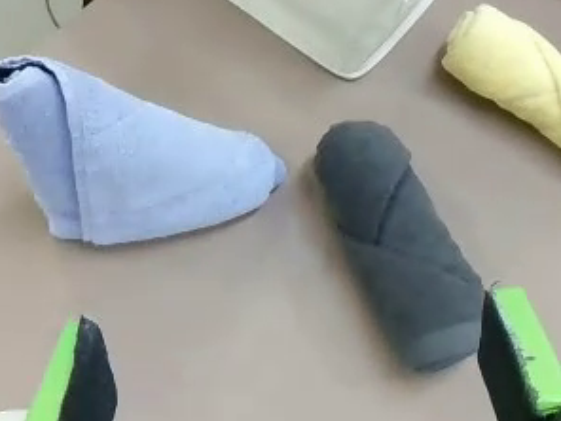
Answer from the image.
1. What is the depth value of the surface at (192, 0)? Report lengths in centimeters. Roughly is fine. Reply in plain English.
Relative to the camera, the surface at (192, 0) sits at a depth of 64 cm.
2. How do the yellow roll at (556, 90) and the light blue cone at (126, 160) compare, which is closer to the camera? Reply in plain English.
Checking the yellow roll at (556, 90) against the light blue cone at (126, 160), the one with less depth is the light blue cone.
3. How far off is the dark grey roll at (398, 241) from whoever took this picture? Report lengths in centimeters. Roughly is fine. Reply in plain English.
From where the picture was taken, the dark grey roll at (398, 241) is about 51 cm away.
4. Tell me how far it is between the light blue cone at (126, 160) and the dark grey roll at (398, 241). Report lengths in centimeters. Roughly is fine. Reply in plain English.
Measured point to point, the light blue cone at (126, 160) and the dark grey roll at (398, 241) are 21 cm apart.
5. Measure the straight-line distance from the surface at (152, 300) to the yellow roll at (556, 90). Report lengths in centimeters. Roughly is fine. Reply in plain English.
The yellow roll at (556, 90) lies at a distance from the surface at (152, 300) of about 41 cm.
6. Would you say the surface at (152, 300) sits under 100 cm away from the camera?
Yes
